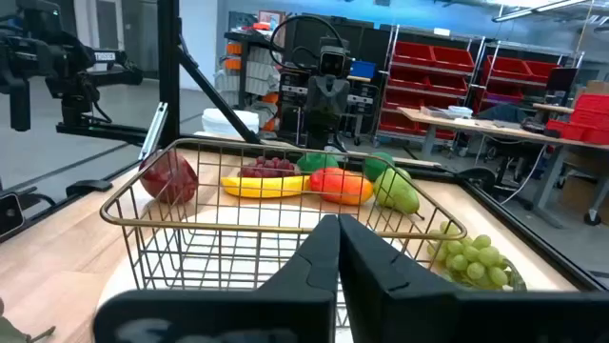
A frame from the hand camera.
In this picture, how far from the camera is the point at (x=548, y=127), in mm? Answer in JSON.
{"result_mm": 2504}
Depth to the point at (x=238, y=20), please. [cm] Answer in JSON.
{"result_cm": 516.3}
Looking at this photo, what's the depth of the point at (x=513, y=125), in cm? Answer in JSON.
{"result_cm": 280.3}
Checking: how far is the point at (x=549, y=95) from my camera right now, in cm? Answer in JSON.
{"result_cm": 396.8}
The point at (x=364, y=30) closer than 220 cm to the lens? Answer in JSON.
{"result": false}
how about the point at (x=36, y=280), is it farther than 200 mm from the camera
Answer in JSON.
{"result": true}
